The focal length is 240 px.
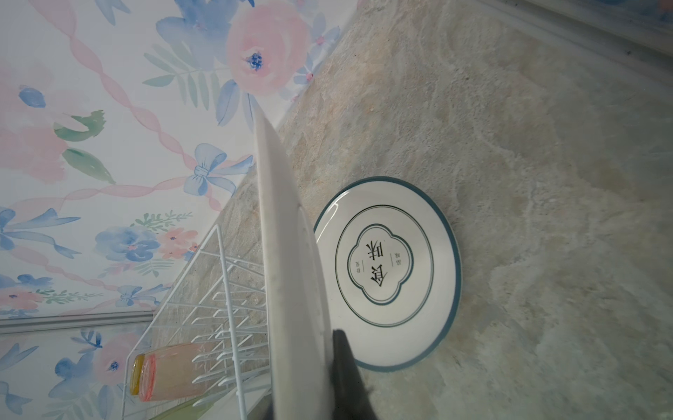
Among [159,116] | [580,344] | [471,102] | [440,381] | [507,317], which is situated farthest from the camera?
[159,116]

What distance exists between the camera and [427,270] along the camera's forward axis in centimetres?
21.3

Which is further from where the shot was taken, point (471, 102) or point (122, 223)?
point (122, 223)

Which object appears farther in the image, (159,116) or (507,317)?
(159,116)

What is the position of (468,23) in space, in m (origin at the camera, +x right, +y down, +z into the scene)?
(0.151, -0.176, 0.236)

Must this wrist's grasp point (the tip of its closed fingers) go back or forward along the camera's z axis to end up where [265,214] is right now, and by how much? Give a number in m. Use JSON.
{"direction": "back", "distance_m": 0.030}

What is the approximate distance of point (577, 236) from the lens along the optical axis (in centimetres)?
15.7

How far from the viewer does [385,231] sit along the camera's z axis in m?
0.252

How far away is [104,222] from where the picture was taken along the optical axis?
543mm

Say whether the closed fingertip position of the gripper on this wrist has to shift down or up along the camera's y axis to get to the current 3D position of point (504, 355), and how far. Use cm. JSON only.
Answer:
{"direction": "down", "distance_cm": 4.9}

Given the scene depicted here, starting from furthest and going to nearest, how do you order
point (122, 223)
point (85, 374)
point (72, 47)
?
point (85, 374) > point (122, 223) > point (72, 47)

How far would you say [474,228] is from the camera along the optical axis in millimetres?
199

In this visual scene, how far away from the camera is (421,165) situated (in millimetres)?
242

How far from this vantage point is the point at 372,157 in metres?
0.289

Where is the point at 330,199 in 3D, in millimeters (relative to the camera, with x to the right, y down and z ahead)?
(16, -13, 327)

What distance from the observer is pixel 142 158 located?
464 millimetres

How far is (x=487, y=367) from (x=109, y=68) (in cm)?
56.3

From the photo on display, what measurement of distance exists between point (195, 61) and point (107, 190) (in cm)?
32.3

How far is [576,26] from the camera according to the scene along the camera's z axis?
19.3cm

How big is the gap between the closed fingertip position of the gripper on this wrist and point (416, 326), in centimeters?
15.2

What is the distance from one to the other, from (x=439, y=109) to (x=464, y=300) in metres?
0.173

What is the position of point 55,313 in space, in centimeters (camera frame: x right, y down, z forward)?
(-80.7, 30.0, 72.1)

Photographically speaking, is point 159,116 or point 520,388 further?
point 159,116

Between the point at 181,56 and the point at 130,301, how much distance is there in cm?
79.5

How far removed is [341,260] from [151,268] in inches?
27.00

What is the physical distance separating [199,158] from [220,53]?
20.6 cm

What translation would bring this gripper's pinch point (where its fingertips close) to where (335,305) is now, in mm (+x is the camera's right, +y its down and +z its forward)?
(21, 57, 186)
